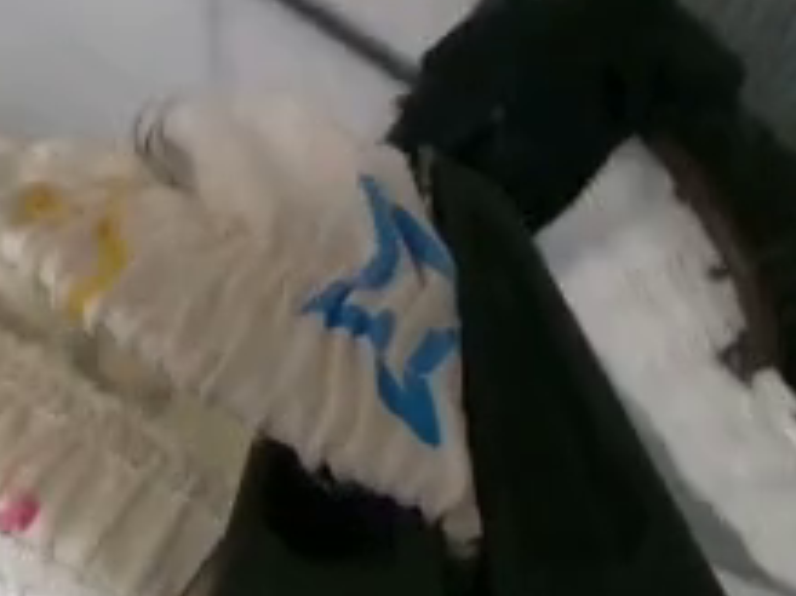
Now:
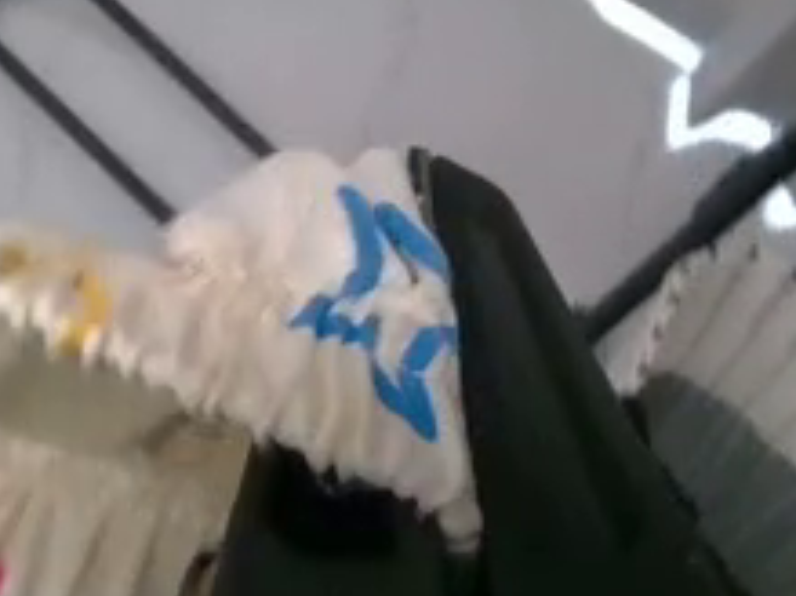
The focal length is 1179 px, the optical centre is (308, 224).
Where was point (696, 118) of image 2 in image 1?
out of view
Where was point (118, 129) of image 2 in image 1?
out of view
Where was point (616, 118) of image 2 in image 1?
out of view
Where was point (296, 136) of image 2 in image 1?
out of view
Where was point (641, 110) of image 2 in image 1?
out of view
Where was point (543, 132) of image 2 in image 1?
out of view
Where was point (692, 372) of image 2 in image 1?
out of view
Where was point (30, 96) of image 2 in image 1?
out of view
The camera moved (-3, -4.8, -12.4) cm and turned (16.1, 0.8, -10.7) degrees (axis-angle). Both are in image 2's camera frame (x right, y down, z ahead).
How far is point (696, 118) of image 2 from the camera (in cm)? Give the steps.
Match in image 1: out of view, so can't triangulate
Depth ≈ 145.8 cm
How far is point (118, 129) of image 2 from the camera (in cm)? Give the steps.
Match in image 1: out of view, so can't triangulate
Depth ≈ 126.1 cm
